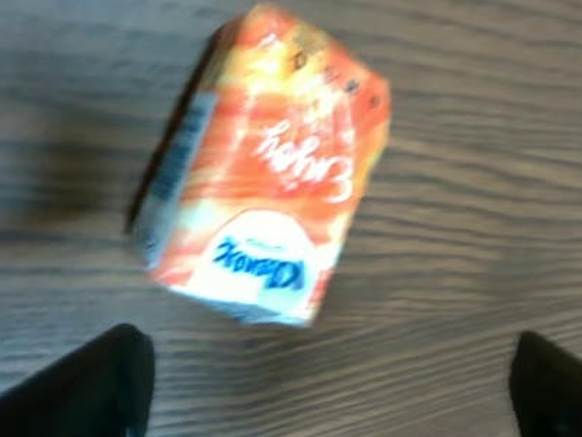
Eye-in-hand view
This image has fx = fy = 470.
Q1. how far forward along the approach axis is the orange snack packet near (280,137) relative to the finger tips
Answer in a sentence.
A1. For the fingertips to be even with the orange snack packet near (280,137), the arm must advance 45 mm.

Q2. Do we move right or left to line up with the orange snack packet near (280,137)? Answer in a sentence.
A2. The orange snack packet near (280,137) is positioned to the gripper's left.

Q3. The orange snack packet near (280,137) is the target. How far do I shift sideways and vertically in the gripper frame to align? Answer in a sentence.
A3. To line the gripper up with the orange snack packet near (280,137) in its own frame, it should move 12 mm left and 30 mm up.

